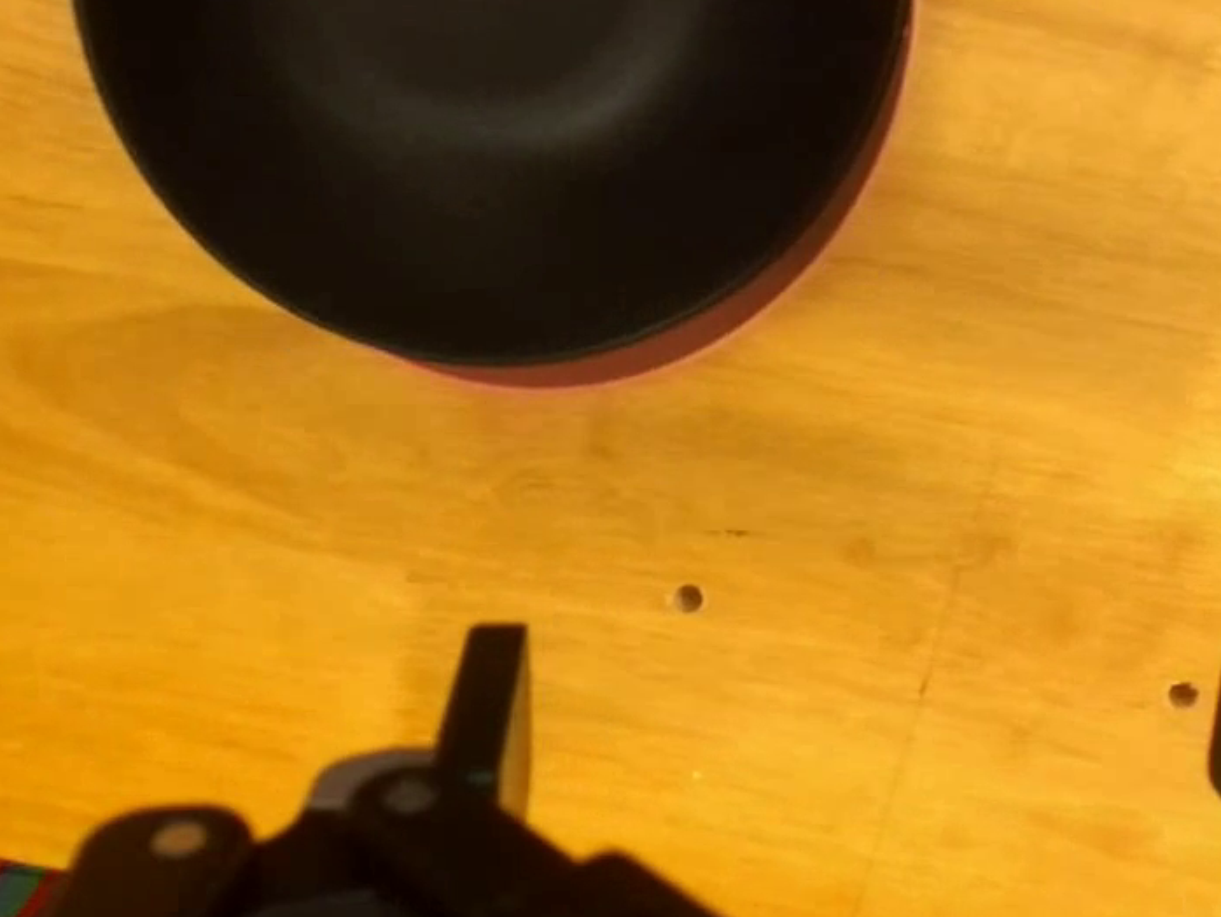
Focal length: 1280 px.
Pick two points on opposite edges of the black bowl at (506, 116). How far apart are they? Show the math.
Physical span ≈ 17.2 cm
Edges: (125, 140), (879, 140)
Span in the image = 879 - 125 = 754 px
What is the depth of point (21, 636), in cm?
42.7
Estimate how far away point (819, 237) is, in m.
0.314
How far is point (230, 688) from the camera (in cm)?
43.0
